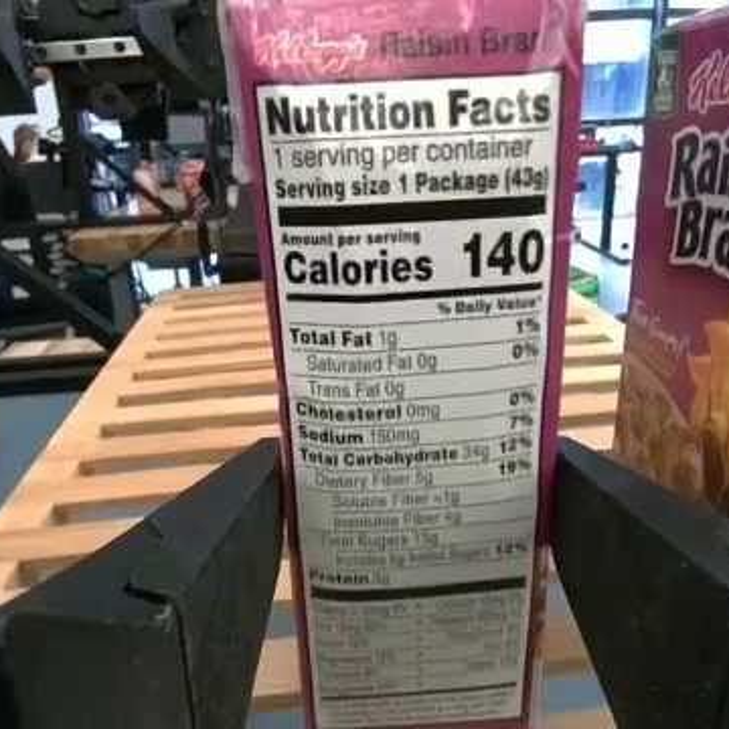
Q1. Where is the pink box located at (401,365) left-right relative to the gripper fingers, and how far?
A1. 6 millimeters to the left.

Q2. Where along the depth axis is the pink box, counting from the camera?
A2. About 88 millimeters.

Q3. The pink box: does the gripper go up or down in its camera picture to point straight at it?
A3. Up.

